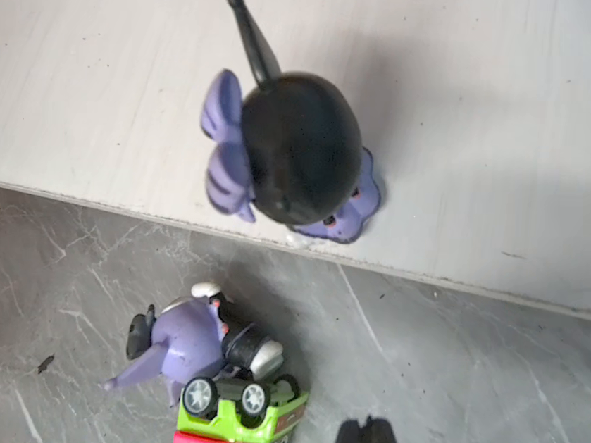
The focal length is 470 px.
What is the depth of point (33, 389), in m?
0.24
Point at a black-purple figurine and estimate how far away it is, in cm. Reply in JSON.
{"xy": [292, 163], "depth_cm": 10.7}
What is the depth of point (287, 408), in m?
0.18
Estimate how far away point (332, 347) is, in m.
0.20
